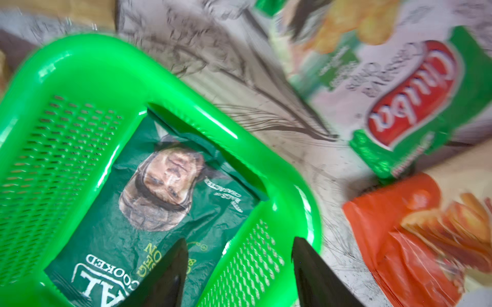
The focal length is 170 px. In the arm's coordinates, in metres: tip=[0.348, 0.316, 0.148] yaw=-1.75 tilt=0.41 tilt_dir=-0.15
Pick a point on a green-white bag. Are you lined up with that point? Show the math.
Green-white bag: at (399, 92)
Going straight down, the gripper lands at: (244, 193)
Gap right in the picture ≈ 0.178 m
Gap up in the picture ≈ 0.110 m
Picture right, in the arm's axes = (cos(yaw), sin(yaw)) = (cos(-1.75), sin(-1.75)) = (-0.178, -0.984)
Picture up, in the arm's axes = (-sin(yaw), cos(yaw)) = (0.984, -0.178)
Move = gap right × picture right + gap up × picture up = 0.178 × (-0.178, -0.984) + 0.110 × (0.984, -0.178) = (0.077, -0.195) m
New position = tip + move = (0.348, 0.316) + (0.077, -0.195) = (0.425, 0.121) m
Length of the move = √(0.077² + (-0.195)²) = 0.210 m
Lined up (within 0.02 m)? 0.210 ≥ 0.02, so no
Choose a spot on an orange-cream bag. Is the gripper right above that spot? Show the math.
Orange-cream bag: at (412, 239)
Going straight down, the gripper lands at: (244, 193)
Gap right in the picture ≈ 0.217 m
Gap up in the picture ≈ -0.059 m
Picture right, in the arm's axes = (cos(yaw), sin(yaw)) = (cos(-1.75), sin(-1.75)) = (-0.178, -0.984)
Picture up, in the arm's axes = (-sin(yaw), cos(yaw)) = (0.984, -0.178)
Move = gap right × picture right + gap up × picture up = 0.217 × (-0.178, -0.984) + (-0.059) × (0.984, -0.178) = (-0.097, -0.203) m
New position = tip + move = (0.348, 0.316) + (-0.097, -0.203) = (0.251, 0.113) m
Length of the move = √((-0.097)² + (-0.203)²) = 0.225 m
Lined up (within 0.02 m)? 0.225 ≥ 0.02, so no
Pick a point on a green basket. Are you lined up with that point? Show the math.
Green basket: at (61, 127)
Going straight down, the gripper lands at: (244, 193)
Gap right in the picture ≈ -0.167 m
Gap up in the picture ≈ 0.065 m
Picture right, in the arm's axes = (cos(yaw), sin(yaw)) = (cos(-1.75), sin(-1.75)) = (-0.178, -0.984)
Picture up, in the arm's axes = (-sin(yaw), cos(yaw)) = (0.984, -0.178)
Move = gap right × picture right + gap up × picture up = -0.167 × (-0.178, -0.984) + 0.065 × (0.984, -0.178) = (0.094, 0.153) m
New position = tip + move = (0.348, 0.316) + (0.094, 0.153) = (0.442, 0.469) m
Length of the move = √(0.094² + 0.153²) = 0.180 m
Lined up (within 0.02 m)? 0.180 ≥ 0.02, so no
